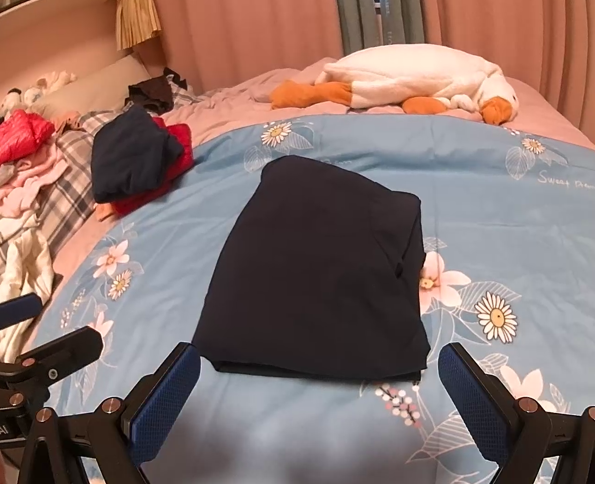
Between point (x=356, y=174) and point (x=242, y=461), the more distant from the lens is point (x=356, y=174).
Measured in 3D, the distance from point (x=110, y=108) to point (x=242, y=461) is 1.306 metres.
Between point (x=484, y=67) and point (x=110, y=108), the greater distance from the camera belongs to point (x=110, y=108).
The estimated depth of point (x=328, y=266) from the camera is 0.280 metres.
